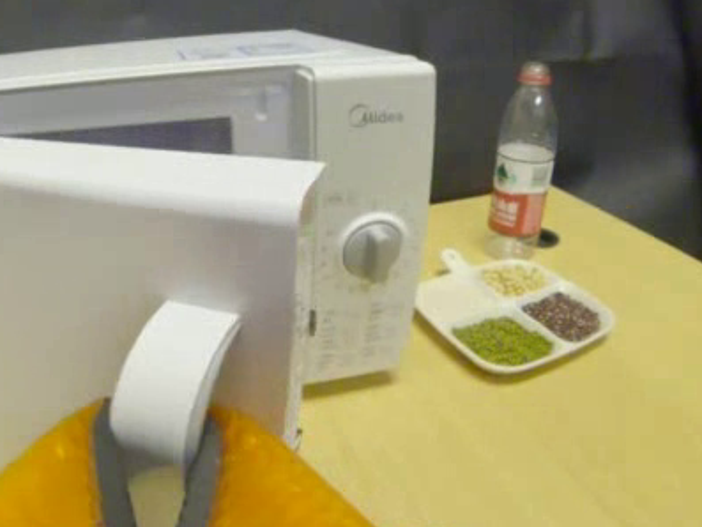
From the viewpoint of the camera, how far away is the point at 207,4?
606 mm

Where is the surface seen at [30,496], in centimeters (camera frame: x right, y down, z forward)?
(-5.6, 5.7, 9.2)

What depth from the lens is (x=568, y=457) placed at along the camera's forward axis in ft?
1.249

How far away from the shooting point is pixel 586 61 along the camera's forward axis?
2.848 ft

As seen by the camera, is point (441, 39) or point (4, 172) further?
point (441, 39)

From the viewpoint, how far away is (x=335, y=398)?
0.437 metres

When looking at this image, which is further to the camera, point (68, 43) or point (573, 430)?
point (68, 43)

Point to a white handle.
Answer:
(172, 368)

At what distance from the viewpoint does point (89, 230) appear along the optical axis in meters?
0.136

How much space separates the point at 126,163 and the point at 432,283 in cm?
46.8

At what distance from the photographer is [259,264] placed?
0.433ft

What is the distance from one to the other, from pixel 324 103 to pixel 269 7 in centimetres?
43.4

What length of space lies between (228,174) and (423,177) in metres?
0.236

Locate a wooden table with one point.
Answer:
(658, 457)

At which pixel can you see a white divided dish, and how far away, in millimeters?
(517,315), 532 millimeters

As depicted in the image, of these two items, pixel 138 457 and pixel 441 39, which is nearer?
pixel 138 457

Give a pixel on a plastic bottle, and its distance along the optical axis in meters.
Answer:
(522, 165), 0.588 meters

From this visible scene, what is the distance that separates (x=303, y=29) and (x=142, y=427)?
666 millimetres

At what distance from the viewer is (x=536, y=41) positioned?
81.8 centimetres

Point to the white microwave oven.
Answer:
(358, 112)

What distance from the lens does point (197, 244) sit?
0.132 m

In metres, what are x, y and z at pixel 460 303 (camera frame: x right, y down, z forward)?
(0.109, 0.046, 0.551)
